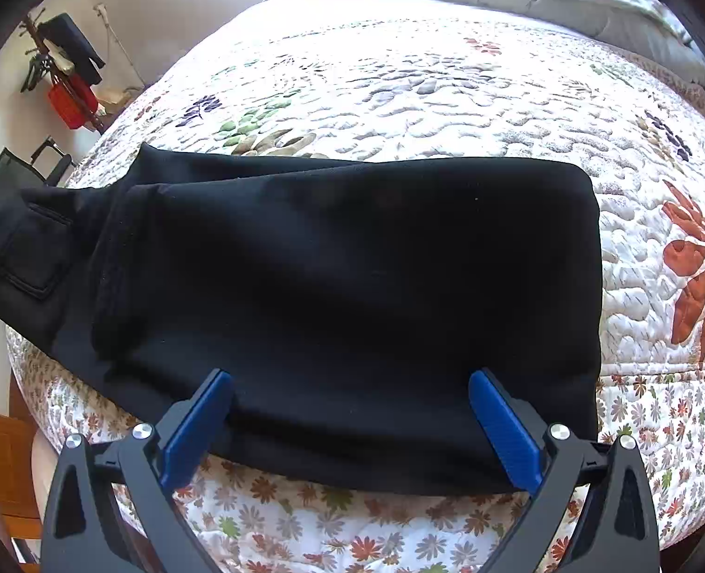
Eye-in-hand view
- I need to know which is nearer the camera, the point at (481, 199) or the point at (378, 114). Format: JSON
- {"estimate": "point at (481, 199)"}
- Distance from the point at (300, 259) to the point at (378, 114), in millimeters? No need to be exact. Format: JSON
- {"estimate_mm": 145}
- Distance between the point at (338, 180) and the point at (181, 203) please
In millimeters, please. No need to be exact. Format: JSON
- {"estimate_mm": 86}
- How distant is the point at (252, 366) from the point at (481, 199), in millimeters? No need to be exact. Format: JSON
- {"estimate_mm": 117}
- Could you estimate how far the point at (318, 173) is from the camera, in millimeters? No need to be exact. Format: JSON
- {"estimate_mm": 120}
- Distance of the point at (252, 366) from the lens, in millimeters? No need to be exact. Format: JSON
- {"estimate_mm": 115}
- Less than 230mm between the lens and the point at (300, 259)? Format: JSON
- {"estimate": true}
